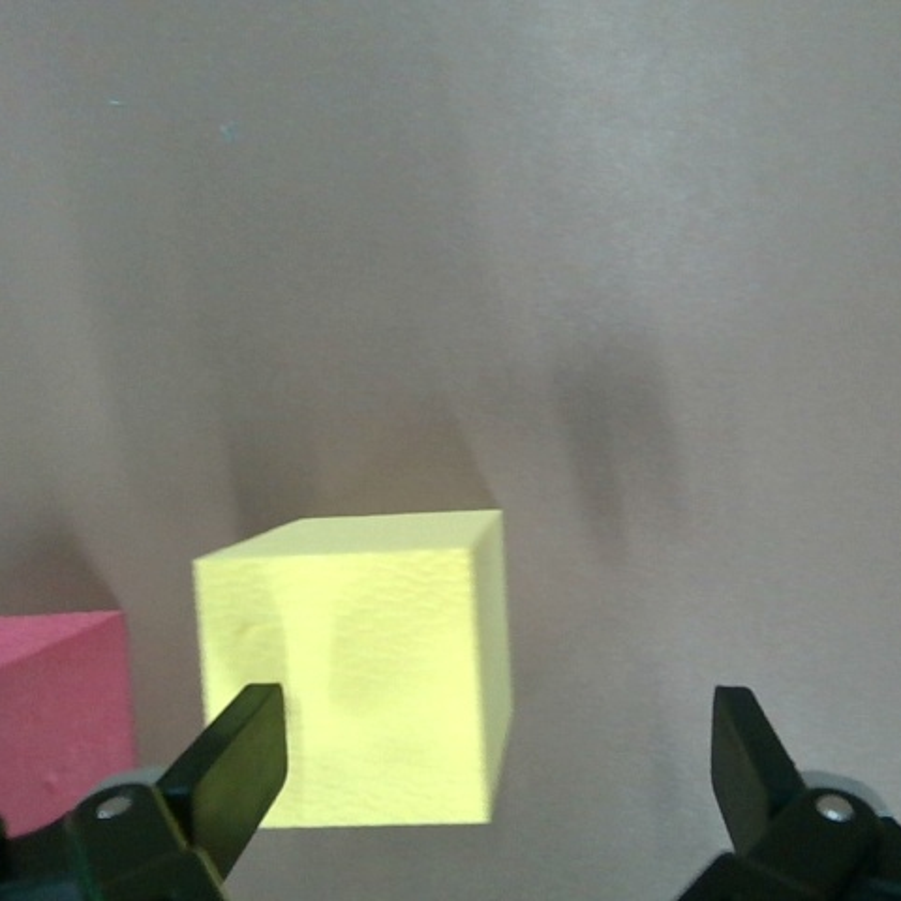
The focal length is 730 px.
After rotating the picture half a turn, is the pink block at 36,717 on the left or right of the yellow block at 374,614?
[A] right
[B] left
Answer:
A
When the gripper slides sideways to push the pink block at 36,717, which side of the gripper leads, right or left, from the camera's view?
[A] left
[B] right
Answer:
A
